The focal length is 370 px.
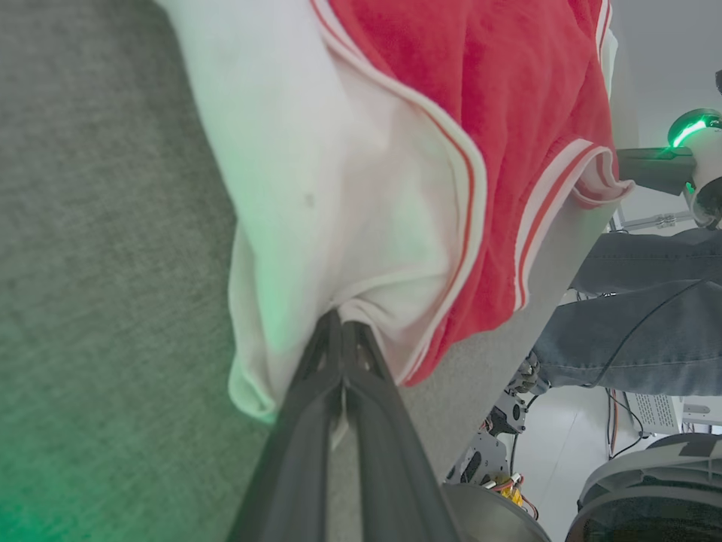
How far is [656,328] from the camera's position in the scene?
617mm

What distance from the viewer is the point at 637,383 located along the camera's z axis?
0.654 meters

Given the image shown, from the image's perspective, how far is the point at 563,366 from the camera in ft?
2.368

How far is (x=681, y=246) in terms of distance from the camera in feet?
2.545

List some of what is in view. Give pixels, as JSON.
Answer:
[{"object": "loose cable", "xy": [615, 354]}]

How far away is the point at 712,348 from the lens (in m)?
0.565

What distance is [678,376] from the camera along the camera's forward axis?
23.78 inches

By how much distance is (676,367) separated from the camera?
601mm

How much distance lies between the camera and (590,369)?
69.0cm
